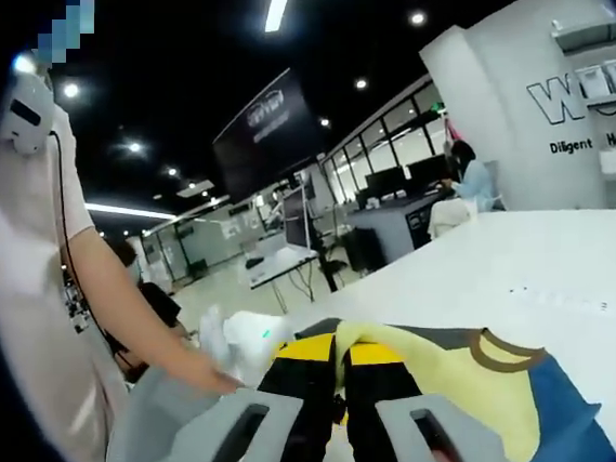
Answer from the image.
From the camera's viewpoint, the closer of the spot at pixel (311, 309) and the spot at pixel (285, 170) is the spot at pixel (311, 309).
From the look of it, the spot at pixel (270, 395) is 6 centimetres from the camera.
distance from the spot at pixel (270, 395) to the spot at pixel (532, 228) is roughly 88 centimetres
Of the spot at pixel (532, 228) and the spot at pixel (472, 351), the more remote from the camera is the spot at pixel (532, 228).
Between the spot at pixel (336, 342) and the spot at pixel (401, 225), the lens is nearest to the spot at pixel (336, 342).
The spot at pixel (472, 351) and the spot at pixel (311, 309) sit about 49 centimetres from each other.
The 3D distance between the spot at pixel (401, 225) and the spot at pixel (285, 170) comes to 178 centimetres.
